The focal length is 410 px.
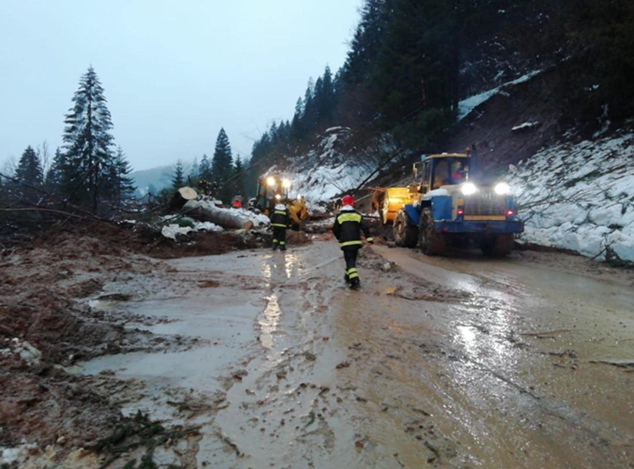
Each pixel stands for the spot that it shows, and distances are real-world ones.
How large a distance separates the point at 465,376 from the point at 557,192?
1040 cm

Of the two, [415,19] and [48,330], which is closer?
[48,330]

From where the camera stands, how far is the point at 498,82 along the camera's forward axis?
87.3 ft

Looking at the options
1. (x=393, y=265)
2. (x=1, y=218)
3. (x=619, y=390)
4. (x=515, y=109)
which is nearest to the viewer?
(x=619, y=390)

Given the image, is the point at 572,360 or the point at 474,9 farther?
the point at 474,9

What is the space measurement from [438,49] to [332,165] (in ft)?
51.0

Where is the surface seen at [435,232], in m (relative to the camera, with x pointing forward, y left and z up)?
(10.28, -2.97, 0.05)

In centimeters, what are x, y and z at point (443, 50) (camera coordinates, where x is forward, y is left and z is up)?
(2481, -767, 1115)

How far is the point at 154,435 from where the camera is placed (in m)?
2.72

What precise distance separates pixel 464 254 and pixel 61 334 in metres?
9.71

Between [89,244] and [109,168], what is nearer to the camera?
[89,244]

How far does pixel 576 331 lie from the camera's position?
4789mm

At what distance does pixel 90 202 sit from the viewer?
61.6ft

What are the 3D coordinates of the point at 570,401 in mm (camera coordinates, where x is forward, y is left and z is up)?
(3245, -2009, -1324)

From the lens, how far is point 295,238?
14203 millimetres

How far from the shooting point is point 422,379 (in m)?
3.61

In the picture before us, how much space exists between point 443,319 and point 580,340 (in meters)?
1.50

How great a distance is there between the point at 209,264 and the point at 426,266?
524cm

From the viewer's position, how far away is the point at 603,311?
5.59 meters

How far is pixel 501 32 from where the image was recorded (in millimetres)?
21245

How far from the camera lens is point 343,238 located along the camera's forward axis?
7527 millimetres

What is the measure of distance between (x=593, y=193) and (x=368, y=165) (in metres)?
21.8

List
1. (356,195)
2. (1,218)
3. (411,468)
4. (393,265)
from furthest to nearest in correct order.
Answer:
(356,195) > (1,218) > (393,265) > (411,468)
